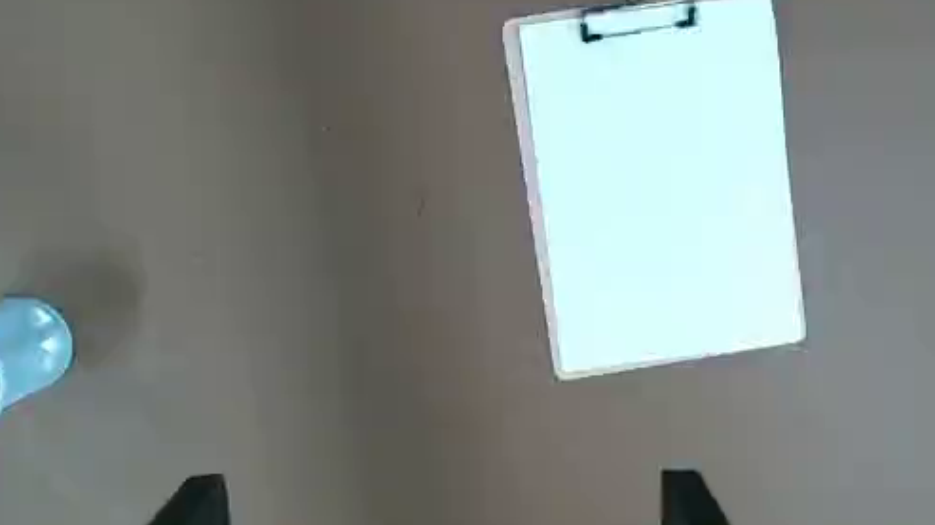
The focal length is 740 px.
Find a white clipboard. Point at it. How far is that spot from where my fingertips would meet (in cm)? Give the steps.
Where the fingertips would meet: pixel (451, 476), depth ≈ 15.6 cm
White clipboard: pixel (659, 181), depth ≈ 61.9 cm
Forward = object depth - fingertip depth = 61.9 - 15.6 = 46.3 cm
Right of the fingertips ≈ 14.9 cm
Down from the fingertips ≈ -8.7 cm
Distance = √(forward² + right² + down²) = √(46.3² + 14.9² + (-8.7)²) = 49.4 cm
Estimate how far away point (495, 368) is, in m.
0.634
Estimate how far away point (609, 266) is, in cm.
62.6
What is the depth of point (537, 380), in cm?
63.5
